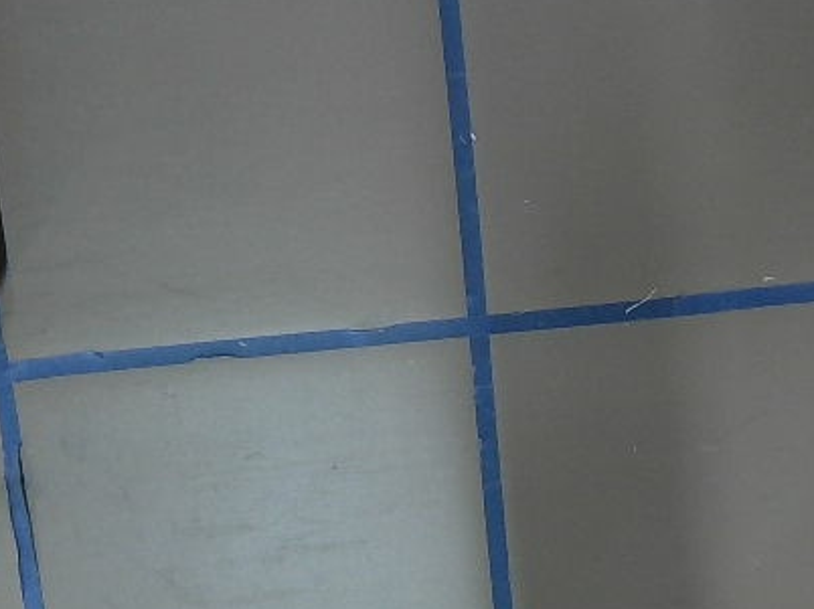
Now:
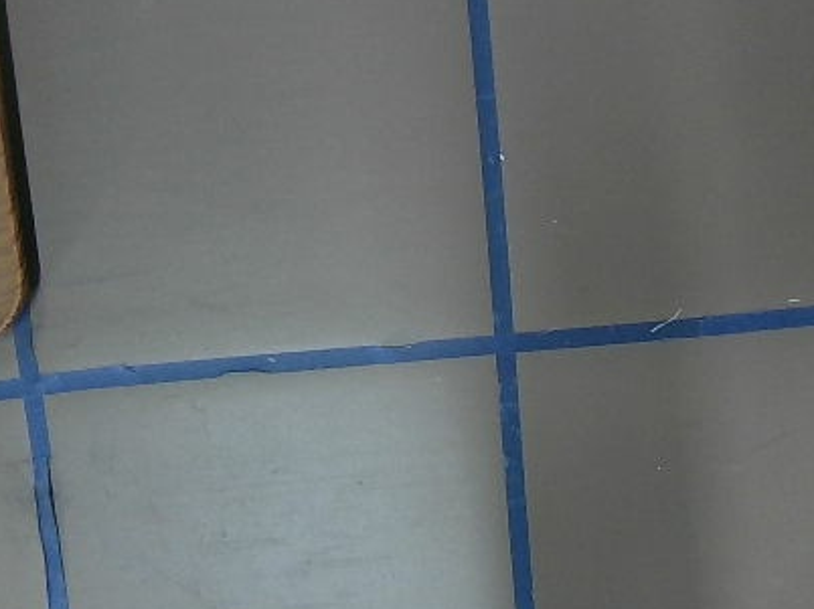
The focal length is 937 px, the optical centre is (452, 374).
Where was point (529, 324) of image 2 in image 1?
[502, 306]
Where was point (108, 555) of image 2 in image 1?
[81, 543]
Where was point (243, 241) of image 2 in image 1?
[212, 225]
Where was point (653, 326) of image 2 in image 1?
[627, 306]
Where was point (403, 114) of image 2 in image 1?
[373, 94]
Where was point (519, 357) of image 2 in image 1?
[492, 339]
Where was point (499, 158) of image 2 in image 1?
[470, 138]
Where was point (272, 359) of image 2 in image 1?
[243, 343]
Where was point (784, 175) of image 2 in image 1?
[758, 152]
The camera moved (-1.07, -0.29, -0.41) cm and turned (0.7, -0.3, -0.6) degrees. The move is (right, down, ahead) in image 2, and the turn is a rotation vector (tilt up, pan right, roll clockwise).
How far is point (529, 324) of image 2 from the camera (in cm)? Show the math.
Match in image 1: (502, 306)
Lens distortion: small
Without the rotation = (502, 306) rotated by (-0.7, 0.3, 0.6) degrees = (508, 318)
Parallax in x = 508 - 529 = -21 px
Pixels from centre = 508 - 452 = 56 px
Depth = (focal length × move right - pixels from centre × move ahead) / parallax = (937 × (-1.07) - 56 × (-0.41)) / (-21) = (-1002.59 - (-22.96)) / (-21) = -979.63 / (-21) = 46.6 cm
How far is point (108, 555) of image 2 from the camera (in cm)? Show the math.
Match in image 1: (81, 543)
Lens distortion: small
Without the rotation = (81, 543) rotated by (-0.7, 0.3, 0.6) degrees = (84, 551)
Parallax in x = 84 - 108 = -24 px
Pixels from centre = 84 - 452 = -368 px
Depth = (focal length × move right - pixels from centre × move ahead) / parallax = (937 × (-1.07) - (-368) × (-0.41)) / (-24) = (-1002.59 - 150.88) / (-24) = -1153.47 / (-24) = 48.1 cm
